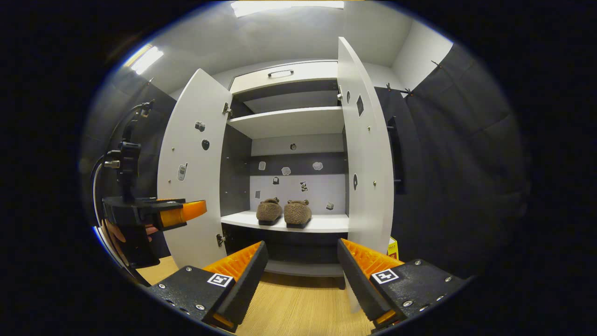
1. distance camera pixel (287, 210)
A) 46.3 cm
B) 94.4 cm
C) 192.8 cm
A) 46.3 cm
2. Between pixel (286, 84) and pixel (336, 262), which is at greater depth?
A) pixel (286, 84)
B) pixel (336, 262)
A) pixel (286, 84)
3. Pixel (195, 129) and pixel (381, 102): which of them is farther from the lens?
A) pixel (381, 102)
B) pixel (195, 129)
A) pixel (381, 102)
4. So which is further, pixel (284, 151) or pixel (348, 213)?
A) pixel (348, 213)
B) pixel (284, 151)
B) pixel (284, 151)
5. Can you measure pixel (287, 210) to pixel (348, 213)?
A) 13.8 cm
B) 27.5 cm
B) 27.5 cm
